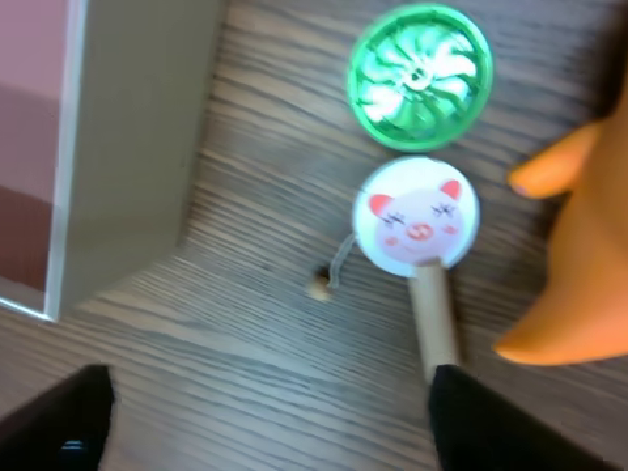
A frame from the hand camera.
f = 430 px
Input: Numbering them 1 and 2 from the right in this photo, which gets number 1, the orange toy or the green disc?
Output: the orange toy
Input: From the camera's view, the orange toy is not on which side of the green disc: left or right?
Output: left
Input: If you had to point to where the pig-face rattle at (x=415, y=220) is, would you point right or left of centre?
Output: right
